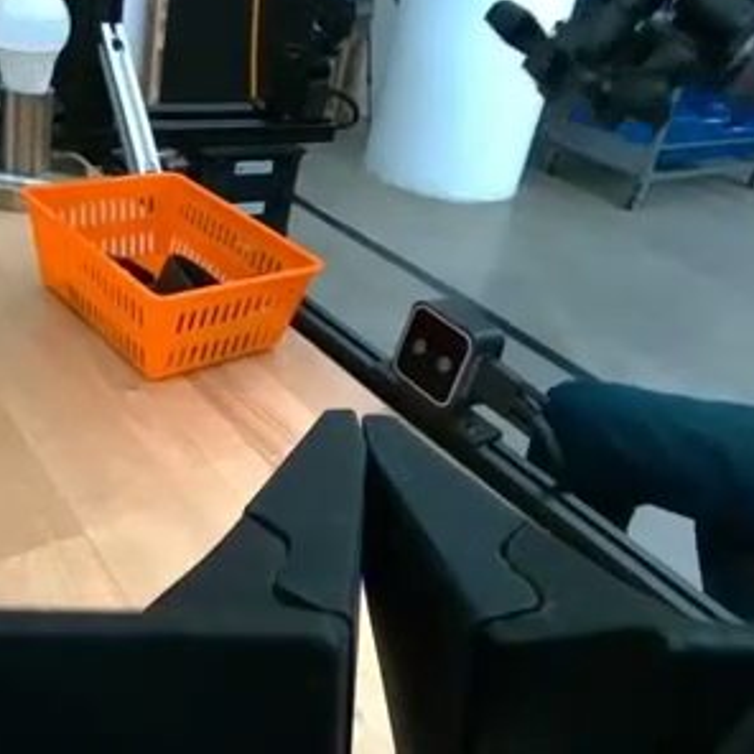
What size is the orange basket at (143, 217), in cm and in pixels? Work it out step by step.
Actual span ≈ 17.6 cm
Opposite edges: (26, 191), (274, 343)
Span in pixels = √((274 - 26)² + (343 - 191)²) = 291 px
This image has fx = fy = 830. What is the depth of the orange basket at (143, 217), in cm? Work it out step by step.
Distance = focal length · actual span / span in pixels = 830 · 17.6 / 291 = 50.2 cm
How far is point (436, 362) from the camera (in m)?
0.43
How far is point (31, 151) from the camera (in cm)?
60.2
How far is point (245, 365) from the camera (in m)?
0.47
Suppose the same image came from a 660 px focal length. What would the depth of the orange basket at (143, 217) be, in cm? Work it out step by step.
Distance = focal length · actual span / span in pixels = 660 · 17.6 / 291 = 39.9 cm
